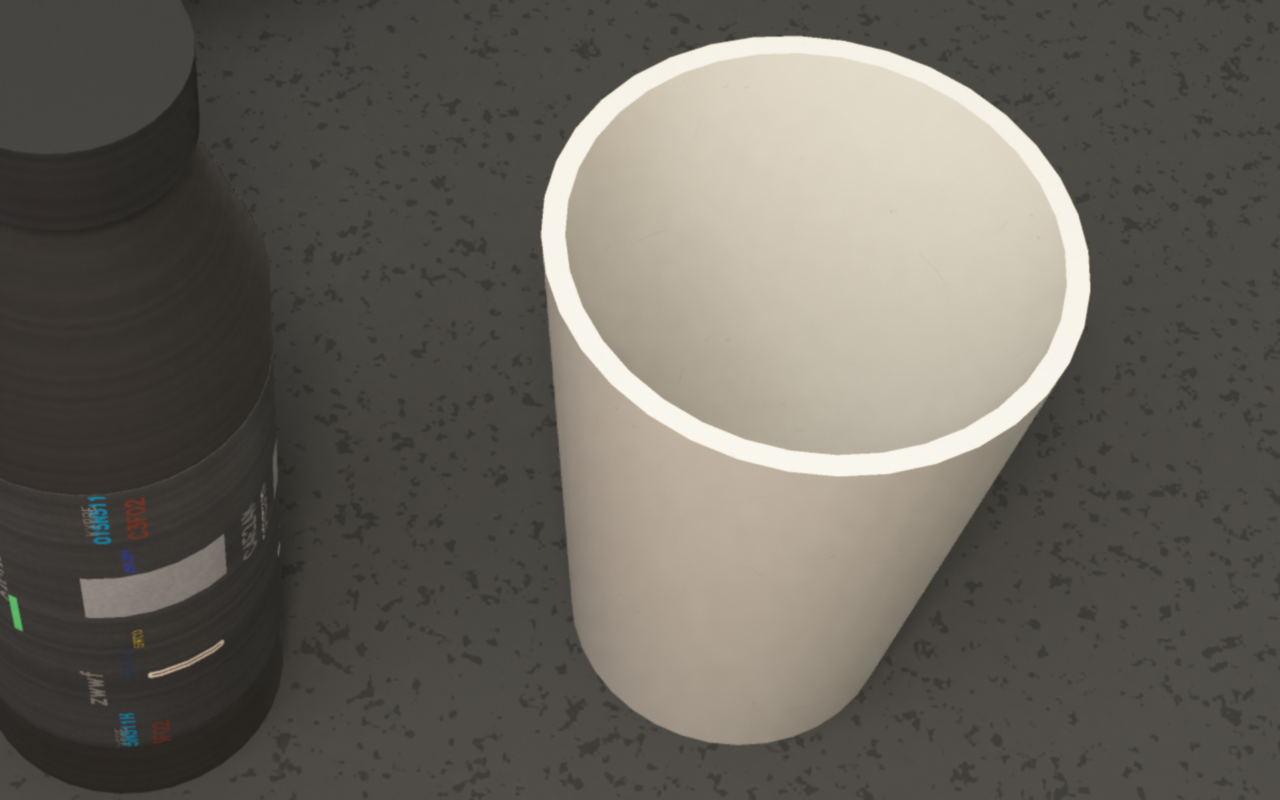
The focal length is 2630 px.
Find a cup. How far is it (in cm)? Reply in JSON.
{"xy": [797, 326], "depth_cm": 39.6}
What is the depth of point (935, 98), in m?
0.36
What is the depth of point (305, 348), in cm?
43.3
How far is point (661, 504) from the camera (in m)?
0.34
